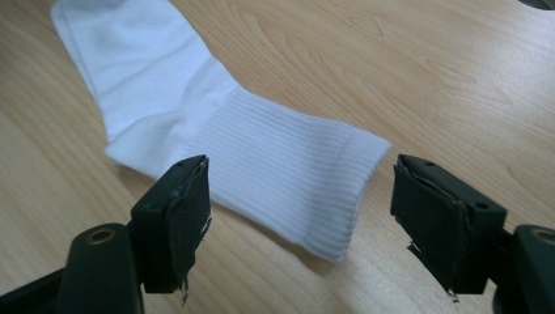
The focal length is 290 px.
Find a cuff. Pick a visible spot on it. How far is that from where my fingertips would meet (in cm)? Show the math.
Where the fingertips would meet: pixel (299, 173), depth ≈ 11.2 cm
Cuff: pixel (288, 177), depth ≈ 15.6 cm
Ahead = object depth - fingertip depth = 15.6 - 11.2 = 4.4 cm
Right of the fingertips ≈ -0.3 cm
Down from the fingertips ≈ 0.5 cm
Straight-line distance = √(ahead² + right² + down²) = √(4.4² + (-0.3)² + 0.5²) = 4.4 cm
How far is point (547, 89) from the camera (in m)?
0.193
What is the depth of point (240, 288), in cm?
14.1
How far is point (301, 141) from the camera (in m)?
0.165
